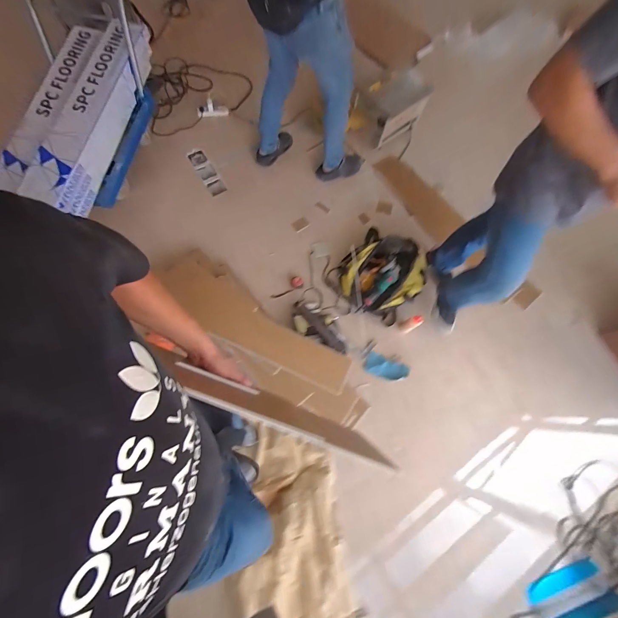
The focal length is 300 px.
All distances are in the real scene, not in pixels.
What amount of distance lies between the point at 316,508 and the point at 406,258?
1305 mm

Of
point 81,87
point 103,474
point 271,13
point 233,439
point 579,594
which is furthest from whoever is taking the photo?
point 81,87

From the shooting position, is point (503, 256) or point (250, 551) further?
point (503, 256)

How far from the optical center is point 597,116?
66.8 centimetres

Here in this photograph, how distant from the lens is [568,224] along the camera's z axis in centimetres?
95.7

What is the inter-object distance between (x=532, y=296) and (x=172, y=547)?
217.7 centimetres

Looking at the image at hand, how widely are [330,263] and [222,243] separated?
26.09 inches

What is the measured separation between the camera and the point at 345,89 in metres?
1.76

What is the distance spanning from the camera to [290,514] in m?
1.32

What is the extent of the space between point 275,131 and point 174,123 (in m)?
0.78

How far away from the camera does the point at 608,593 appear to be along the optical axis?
1.37m

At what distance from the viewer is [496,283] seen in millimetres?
1169

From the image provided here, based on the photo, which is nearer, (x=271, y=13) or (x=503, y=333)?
(x=271, y=13)

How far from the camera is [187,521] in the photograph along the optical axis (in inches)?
12.80

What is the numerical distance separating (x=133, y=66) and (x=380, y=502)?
266.6 centimetres

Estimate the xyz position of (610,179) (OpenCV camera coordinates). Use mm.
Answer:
(716, -307, 714)

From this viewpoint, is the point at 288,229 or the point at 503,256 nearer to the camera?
the point at 503,256

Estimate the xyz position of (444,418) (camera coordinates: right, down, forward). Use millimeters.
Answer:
(697, 563, 1551)

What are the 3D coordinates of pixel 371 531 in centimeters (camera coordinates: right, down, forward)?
(30.9, 109.6, 148.7)

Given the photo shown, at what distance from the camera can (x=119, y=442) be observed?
0.23 metres

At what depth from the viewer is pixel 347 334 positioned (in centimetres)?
166.5

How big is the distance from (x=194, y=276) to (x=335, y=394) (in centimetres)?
96.2

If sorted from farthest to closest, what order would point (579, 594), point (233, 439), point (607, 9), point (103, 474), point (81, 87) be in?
point (81, 87)
point (579, 594)
point (607, 9)
point (233, 439)
point (103, 474)
